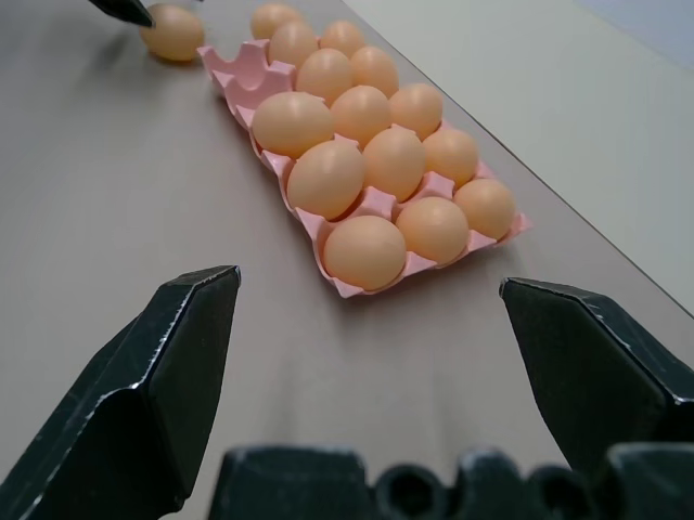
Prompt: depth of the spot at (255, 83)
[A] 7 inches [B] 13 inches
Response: B

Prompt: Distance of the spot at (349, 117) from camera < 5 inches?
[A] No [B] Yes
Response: A

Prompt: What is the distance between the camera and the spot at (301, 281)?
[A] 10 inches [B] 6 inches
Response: A

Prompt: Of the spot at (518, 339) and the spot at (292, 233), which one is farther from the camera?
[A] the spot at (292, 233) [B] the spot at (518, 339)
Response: A

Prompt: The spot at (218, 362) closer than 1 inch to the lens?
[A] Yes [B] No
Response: B

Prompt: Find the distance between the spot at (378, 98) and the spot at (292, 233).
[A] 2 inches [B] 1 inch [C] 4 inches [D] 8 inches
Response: C

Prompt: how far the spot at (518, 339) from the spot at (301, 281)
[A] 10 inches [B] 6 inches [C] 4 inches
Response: B

